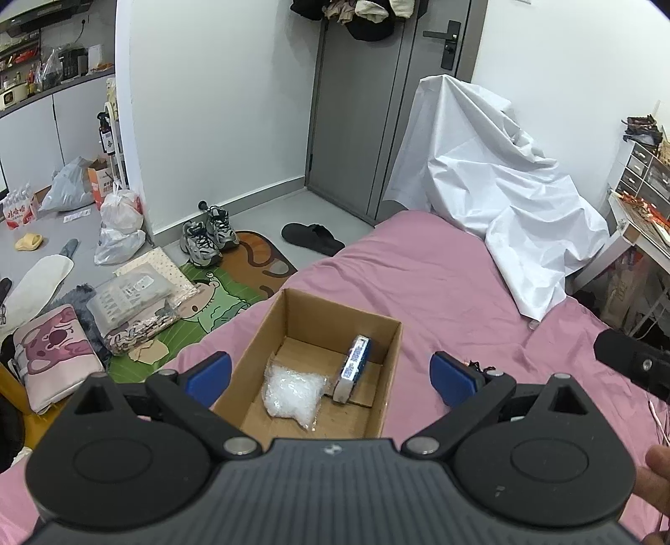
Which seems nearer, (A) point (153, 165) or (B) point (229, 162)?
(A) point (153, 165)

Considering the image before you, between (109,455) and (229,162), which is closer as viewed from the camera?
(109,455)

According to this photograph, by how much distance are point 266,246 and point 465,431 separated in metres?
1.232

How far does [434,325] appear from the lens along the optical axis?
454 mm

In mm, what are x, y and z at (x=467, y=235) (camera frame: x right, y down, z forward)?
(299, -100, 640)

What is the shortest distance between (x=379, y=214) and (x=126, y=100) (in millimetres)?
1183

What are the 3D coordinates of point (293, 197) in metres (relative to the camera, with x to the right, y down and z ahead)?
(-0.200, -0.437, 1.594)

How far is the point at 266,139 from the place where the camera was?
1312 millimetres

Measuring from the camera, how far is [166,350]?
82.5cm

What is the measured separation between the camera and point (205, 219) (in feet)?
3.869

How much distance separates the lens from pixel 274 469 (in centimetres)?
5.2

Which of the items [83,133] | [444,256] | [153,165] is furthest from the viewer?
[83,133]

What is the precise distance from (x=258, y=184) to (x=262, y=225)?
0.776 feet

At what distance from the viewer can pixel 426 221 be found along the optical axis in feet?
2.192

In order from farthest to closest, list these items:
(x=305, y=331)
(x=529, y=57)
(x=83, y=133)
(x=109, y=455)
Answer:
(x=83, y=133) > (x=529, y=57) > (x=305, y=331) > (x=109, y=455)

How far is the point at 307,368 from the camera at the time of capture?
0.381 meters

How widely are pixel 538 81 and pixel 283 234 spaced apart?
3.773 feet

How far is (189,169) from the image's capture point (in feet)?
3.653

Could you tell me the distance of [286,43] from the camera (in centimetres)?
104.8

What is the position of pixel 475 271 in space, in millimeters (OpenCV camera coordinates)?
(277, -18, 560)

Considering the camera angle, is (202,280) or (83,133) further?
(83,133)

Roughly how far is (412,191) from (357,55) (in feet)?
2.517

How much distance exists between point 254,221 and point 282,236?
0.591 feet
